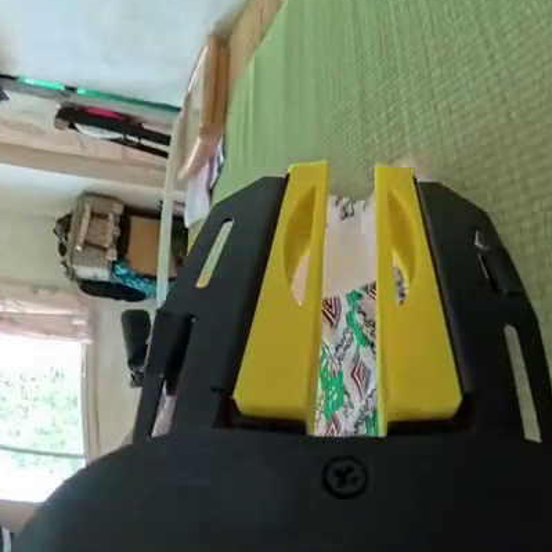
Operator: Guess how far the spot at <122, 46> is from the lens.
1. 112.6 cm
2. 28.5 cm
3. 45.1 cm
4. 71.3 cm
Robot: 1. 112.6 cm
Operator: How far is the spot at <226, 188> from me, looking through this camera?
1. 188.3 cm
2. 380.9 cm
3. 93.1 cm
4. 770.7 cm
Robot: 3. 93.1 cm
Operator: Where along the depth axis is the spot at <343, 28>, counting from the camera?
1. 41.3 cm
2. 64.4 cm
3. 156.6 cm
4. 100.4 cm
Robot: 1. 41.3 cm
